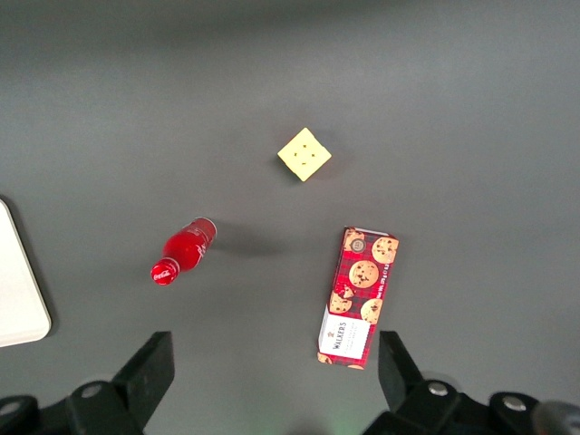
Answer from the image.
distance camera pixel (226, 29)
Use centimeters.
around 51.5 cm

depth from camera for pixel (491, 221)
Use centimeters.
around 59.0 cm

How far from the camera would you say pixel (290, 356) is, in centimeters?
around 64.2 cm

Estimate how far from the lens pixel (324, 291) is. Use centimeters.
around 61.3 cm

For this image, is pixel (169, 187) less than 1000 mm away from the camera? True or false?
true

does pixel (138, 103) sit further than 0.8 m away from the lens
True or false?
false

